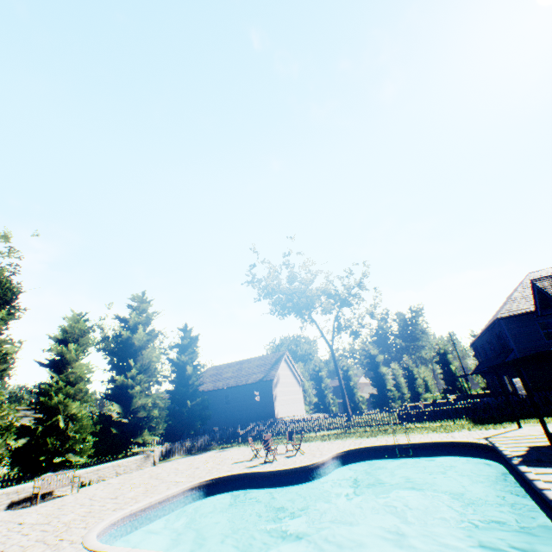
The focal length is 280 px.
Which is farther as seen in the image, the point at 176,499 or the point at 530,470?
the point at 176,499

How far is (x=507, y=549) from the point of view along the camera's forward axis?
9094 millimetres

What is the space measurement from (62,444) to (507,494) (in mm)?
22745

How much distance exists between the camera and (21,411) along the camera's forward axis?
34.0m

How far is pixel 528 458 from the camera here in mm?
9500

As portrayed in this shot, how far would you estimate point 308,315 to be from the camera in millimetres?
35594

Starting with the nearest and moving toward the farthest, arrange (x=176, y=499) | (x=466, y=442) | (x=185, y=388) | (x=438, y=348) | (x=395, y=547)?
(x=395, y=547) → (x=176, y=499) → (x=466, y=442) → (x=185, y=388) → (x=438, y=348)

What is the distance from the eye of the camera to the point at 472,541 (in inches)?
388

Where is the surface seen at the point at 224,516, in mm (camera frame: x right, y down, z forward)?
(-2320, 10859, 12477)

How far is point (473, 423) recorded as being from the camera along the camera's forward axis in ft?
58.9

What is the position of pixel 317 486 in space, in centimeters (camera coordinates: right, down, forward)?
(195, 983, 1287)

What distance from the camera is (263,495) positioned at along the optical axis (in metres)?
12.6

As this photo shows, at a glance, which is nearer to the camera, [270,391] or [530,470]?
[530,470]

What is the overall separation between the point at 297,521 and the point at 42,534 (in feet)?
30.5

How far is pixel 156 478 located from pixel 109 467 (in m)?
3.95

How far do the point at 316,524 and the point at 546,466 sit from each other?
9.05m

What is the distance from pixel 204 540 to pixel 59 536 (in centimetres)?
608

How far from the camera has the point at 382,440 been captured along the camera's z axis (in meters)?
16.6

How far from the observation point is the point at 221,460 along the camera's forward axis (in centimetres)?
1745

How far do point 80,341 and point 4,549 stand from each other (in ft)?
44.9

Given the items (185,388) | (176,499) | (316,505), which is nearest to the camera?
(176,499)

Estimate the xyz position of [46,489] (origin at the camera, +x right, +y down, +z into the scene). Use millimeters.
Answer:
(-10846, 10073, 13023)

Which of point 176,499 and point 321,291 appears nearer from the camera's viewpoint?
point 176,499
